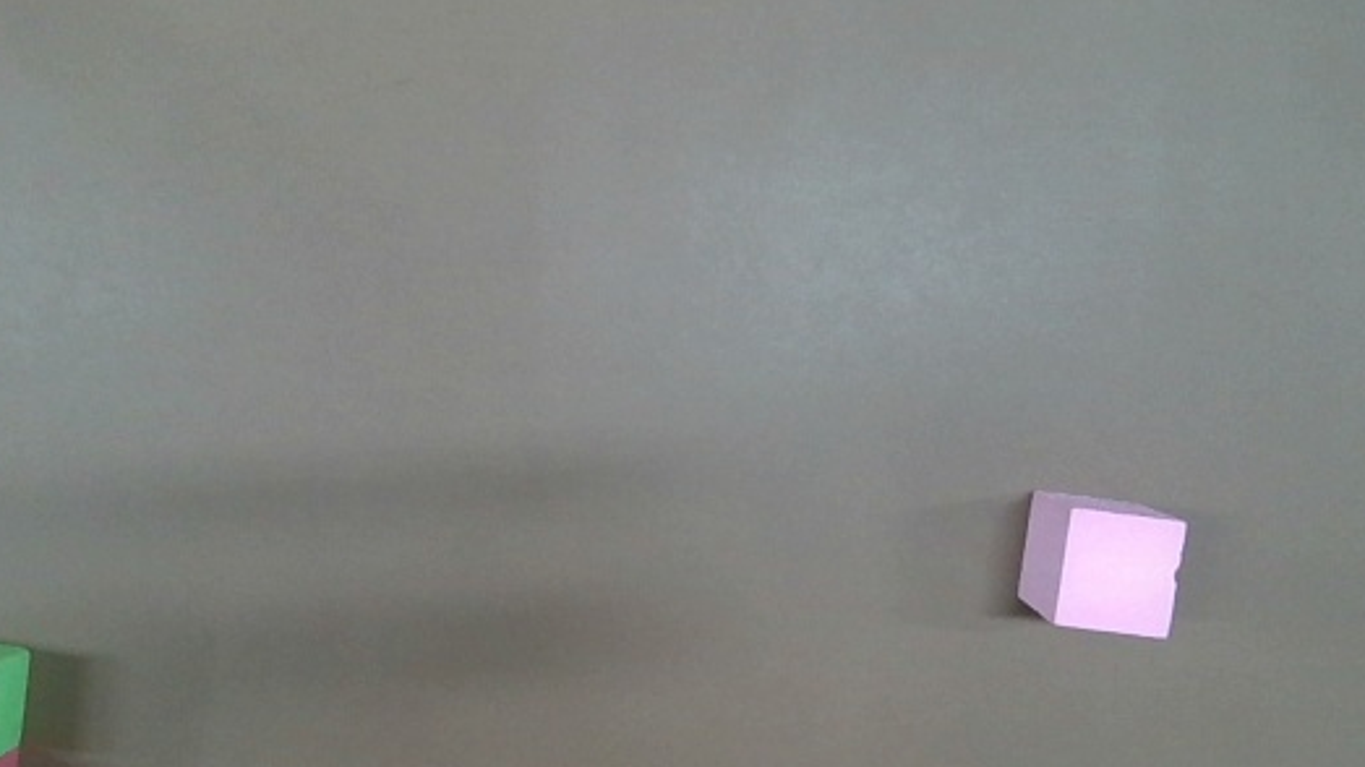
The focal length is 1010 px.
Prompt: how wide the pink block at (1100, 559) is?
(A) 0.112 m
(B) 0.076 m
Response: B

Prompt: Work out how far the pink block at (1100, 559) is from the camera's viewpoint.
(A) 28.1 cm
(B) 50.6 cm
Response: B

